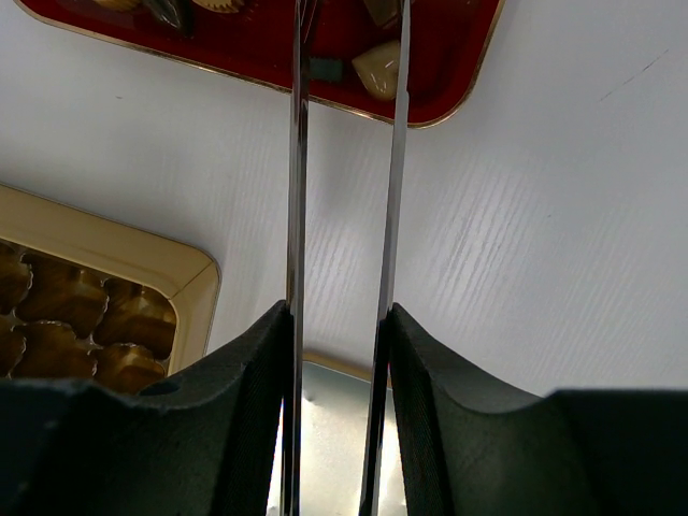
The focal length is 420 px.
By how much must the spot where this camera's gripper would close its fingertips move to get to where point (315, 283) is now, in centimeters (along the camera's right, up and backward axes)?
(-1.6, 0.2, -11.2)

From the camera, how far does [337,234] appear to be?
25.0cm

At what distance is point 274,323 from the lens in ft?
0.381

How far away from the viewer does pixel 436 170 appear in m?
0.233

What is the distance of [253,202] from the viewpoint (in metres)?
0.247

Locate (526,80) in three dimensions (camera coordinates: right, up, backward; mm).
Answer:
(92, 91, -214)

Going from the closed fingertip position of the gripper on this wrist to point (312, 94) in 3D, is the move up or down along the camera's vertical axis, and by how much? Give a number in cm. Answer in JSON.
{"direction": "up", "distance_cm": 9.9}

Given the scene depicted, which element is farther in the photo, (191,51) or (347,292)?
(347,292)

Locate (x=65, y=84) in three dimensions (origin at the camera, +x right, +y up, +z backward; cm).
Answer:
(-15.7, 9.7, -23.2)

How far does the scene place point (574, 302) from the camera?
0.253m

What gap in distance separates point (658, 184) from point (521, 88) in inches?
3.64

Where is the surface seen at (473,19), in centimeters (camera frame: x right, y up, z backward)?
(6.2, 11.6, -20.4)

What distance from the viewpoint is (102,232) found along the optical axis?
0.783 feet

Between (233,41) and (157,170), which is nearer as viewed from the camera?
(233,41)

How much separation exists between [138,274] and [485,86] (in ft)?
0.660

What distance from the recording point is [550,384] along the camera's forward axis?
273mm

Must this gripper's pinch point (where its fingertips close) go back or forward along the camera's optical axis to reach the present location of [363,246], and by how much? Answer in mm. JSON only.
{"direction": "forward", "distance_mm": 102}

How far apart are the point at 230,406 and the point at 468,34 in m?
0.208

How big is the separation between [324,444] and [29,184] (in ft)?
0.845

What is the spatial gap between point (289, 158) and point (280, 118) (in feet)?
0.071

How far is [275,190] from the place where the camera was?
9.59 inches

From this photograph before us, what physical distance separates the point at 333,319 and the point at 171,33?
183 mm

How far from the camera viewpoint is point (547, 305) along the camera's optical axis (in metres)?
0.255

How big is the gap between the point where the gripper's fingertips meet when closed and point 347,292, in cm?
11.3

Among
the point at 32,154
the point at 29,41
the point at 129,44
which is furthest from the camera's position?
the point at 32,154

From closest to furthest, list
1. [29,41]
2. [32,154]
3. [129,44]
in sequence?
1. [129,44]
2. [29,41]
3. [32,154]
